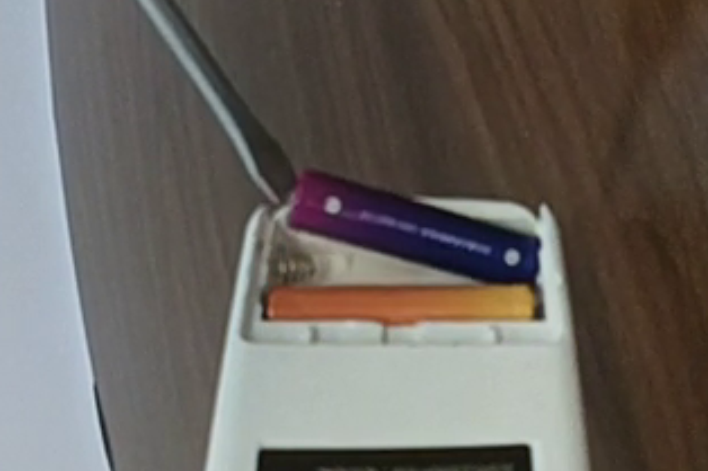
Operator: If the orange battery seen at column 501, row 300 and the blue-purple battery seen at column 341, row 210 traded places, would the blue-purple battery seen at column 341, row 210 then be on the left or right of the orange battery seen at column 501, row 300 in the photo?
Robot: right
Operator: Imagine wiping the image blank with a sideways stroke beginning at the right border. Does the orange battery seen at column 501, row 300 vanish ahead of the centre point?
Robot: yes
